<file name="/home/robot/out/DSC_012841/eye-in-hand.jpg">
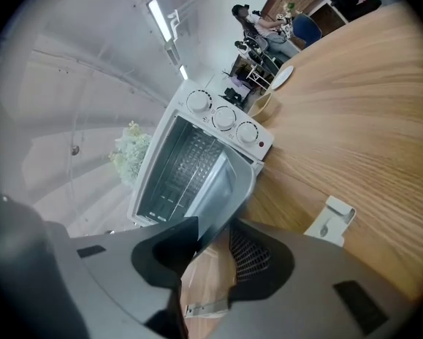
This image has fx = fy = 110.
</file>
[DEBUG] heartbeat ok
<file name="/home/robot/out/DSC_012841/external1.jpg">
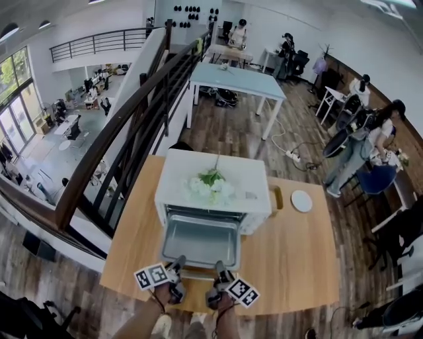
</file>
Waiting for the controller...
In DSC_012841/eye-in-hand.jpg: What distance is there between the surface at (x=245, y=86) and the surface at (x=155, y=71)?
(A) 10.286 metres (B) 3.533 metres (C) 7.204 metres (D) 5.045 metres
B

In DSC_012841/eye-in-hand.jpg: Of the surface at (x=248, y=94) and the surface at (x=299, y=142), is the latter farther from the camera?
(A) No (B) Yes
A

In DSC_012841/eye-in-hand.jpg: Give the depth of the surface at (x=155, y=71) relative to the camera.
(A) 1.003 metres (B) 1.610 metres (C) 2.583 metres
C

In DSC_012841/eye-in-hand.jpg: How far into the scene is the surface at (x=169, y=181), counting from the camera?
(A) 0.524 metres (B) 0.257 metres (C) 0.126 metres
A

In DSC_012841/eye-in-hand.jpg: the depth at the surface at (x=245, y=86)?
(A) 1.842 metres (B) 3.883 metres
B

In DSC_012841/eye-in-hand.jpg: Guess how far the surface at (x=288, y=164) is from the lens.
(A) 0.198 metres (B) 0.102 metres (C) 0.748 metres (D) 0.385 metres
A

